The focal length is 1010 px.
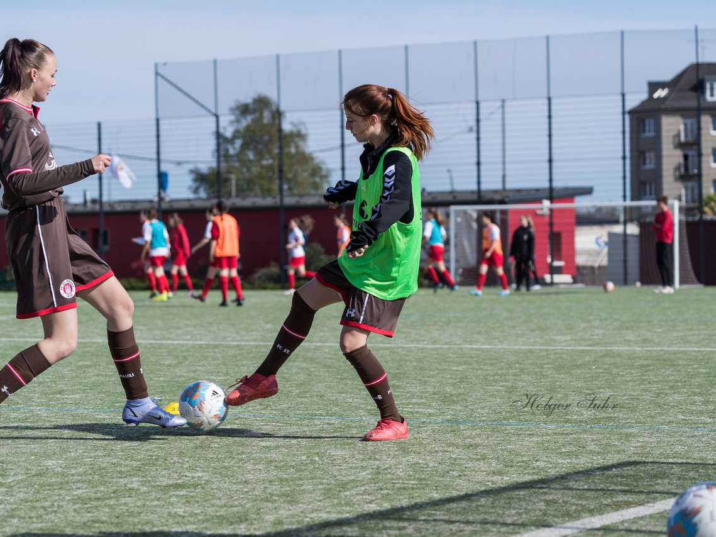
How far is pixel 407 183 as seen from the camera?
4.68m

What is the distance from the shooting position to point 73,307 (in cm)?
461

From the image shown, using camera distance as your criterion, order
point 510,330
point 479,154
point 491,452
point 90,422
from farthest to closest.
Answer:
1. point 479,154
2. point 510,330
3. point 90,422
4. point 491,452

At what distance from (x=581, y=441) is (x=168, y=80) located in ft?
87.0

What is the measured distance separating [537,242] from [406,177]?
2219 cm

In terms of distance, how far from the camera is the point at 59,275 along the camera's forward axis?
14.8 ft

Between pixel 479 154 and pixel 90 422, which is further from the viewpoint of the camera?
pixel 479 154

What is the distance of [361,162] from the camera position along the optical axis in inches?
197

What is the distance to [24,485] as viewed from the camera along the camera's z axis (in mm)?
3863

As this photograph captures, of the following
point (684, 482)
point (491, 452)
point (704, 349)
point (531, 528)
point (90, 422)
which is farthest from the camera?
point (704, 349)

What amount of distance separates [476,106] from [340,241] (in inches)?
319

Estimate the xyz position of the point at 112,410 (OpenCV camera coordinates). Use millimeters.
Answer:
(-1424, 821, 5831)

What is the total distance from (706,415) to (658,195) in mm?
17364

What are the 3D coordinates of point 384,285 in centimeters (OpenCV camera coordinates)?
(13, 8, 478)

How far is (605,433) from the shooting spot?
4.92 metres

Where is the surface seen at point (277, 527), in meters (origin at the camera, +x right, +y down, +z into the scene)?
(-0.25, 0.82, 3.18)

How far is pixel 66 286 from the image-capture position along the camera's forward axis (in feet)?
14.8

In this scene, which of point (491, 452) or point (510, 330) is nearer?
point (491, 452)

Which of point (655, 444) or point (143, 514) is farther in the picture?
point (655, 444)

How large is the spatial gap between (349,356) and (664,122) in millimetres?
60279

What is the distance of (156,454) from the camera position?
176 inches

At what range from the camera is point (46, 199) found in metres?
4.53

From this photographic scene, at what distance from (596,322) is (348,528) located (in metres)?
10.0
